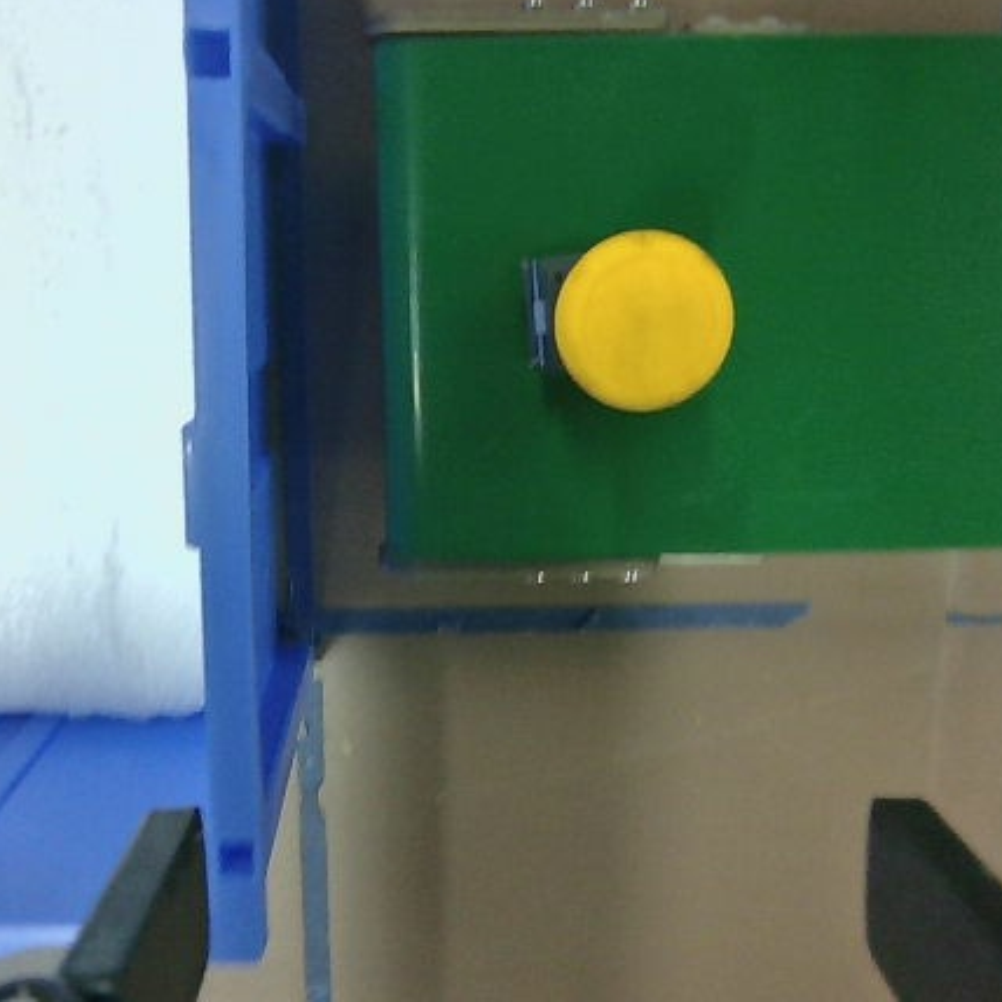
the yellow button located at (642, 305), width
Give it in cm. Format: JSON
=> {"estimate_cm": 4.4}
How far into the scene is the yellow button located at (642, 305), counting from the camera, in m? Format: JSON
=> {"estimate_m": 0.267}
